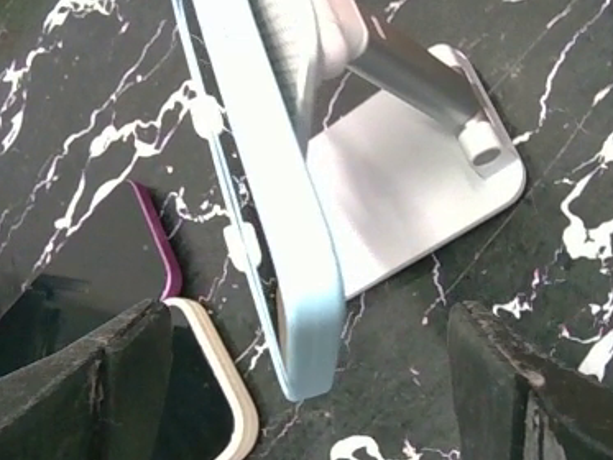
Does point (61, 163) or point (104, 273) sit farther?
point (61, 163)

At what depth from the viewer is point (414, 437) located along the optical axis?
0.781 feet

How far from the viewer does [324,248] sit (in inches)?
5.19

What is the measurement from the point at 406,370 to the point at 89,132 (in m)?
0.228

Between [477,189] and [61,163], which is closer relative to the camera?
[477,189]

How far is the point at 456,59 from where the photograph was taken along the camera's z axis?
0.788ft

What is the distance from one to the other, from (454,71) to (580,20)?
5.5cm

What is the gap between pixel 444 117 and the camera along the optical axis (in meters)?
0.218

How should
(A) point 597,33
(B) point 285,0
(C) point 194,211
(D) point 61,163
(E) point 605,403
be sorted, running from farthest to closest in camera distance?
1. (D) point 61,163
2. (C) point 194,211
3. (A) point 597,33
4. (B) point 285,0
5. (E) point 605,403

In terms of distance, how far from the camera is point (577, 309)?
215 mm

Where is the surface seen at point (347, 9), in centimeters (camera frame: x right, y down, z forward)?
(1.0, -5.4, 17.4)

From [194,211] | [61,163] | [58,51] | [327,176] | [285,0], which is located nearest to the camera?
[285,0]

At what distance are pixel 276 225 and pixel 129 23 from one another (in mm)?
289

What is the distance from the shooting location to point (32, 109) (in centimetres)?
42.5

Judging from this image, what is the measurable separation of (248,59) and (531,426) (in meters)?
0.098

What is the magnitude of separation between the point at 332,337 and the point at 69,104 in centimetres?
30.7

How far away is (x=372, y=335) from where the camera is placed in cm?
25.6

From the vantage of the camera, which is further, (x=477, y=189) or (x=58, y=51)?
(x=58, y=51)

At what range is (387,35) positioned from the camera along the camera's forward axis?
19.0cm

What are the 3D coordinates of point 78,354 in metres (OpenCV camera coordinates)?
(-0.034, 0.019, 0.110)

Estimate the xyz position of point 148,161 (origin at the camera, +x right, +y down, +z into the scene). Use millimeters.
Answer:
(-76, -33, 351)

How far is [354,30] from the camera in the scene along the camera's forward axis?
0.572 ft

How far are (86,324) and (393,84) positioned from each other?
0.673 feet
